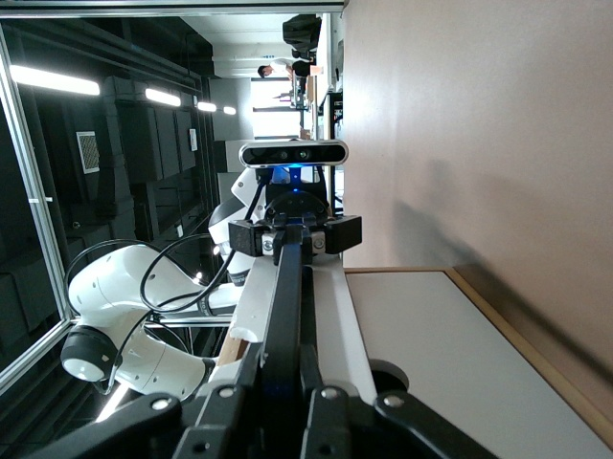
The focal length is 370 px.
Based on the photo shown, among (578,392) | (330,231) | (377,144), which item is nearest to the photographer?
(578,392)

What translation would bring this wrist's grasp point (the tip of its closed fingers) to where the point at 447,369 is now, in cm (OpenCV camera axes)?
(9.2, 2.1, 5.1)

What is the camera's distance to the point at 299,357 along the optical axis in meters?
0.143

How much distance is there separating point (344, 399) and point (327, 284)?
0.150 m

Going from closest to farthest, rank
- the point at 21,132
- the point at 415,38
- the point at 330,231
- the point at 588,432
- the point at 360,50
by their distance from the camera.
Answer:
the point at 588,432
the point at 330,231
the point at 415,38
the point at 360,50
the point at 21,132

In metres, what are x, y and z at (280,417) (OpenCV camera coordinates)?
(-0.010, 0.063, 0.125)

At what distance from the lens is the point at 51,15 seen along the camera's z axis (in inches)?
47.01

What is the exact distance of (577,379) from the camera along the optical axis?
20.1cm

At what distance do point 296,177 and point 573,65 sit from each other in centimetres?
23.6

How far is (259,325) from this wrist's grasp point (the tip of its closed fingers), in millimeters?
58

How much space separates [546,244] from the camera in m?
0.228

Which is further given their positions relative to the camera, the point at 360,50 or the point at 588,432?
the point at 360,50

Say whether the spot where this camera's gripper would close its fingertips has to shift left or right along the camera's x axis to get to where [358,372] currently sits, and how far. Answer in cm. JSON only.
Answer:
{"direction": "right", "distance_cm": 3.4}

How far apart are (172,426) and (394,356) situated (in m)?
0.155

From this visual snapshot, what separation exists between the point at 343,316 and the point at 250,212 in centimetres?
18.9

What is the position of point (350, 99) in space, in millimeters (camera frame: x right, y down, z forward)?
(126, -403, 1135)

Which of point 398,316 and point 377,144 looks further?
point 377,144

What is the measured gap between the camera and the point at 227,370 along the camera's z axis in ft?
0.579

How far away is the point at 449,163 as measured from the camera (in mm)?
383

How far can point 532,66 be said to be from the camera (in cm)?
23.9

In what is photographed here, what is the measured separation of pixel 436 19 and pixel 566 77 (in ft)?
0.820

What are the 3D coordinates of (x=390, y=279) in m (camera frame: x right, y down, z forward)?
(0.074, 0.045, 0.339)

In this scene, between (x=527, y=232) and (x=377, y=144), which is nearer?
(x=527, y=232)

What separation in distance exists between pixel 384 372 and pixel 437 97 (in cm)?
32.1

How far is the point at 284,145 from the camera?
35.3cm

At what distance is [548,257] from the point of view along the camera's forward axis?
22.6 cm

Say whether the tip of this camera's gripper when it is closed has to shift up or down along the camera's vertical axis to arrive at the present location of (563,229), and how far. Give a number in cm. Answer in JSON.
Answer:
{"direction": "up", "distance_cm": 6.0}
